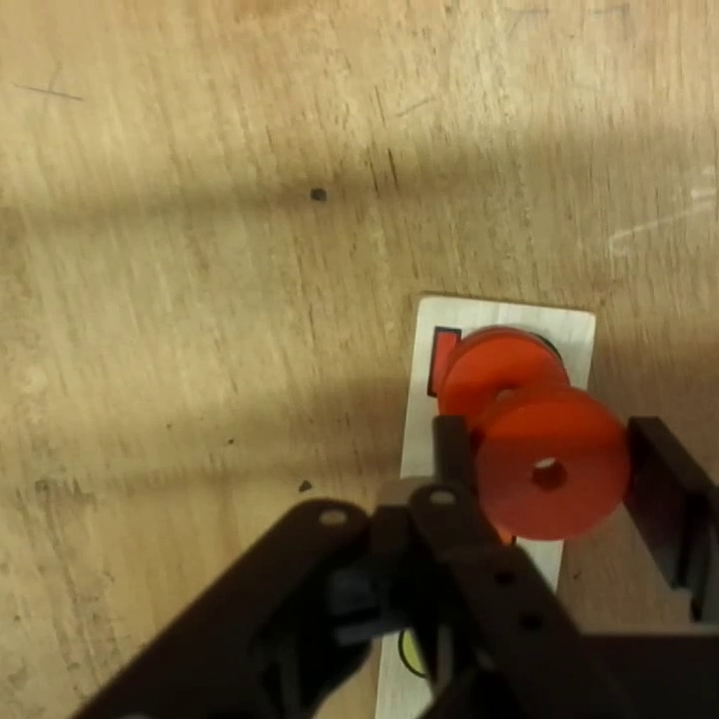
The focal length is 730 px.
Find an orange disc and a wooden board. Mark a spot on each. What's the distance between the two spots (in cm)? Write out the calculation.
Orange disc: pixel (554, 470), depth ≈ 16.9 cm
Wooden board: pixel (451, 316), depth ≈ 22.9 cm
Difference across the image ≈ 4.5 cm
Depth difference = 22.9 - 16.9 = 6.0 cm
Straight-line distance = √(difference across the image² + depth difference²) = √(4.5² + 6.0²) = 7.5 cm
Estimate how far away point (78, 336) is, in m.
0.229
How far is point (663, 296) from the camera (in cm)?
22.9
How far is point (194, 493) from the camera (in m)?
0.238
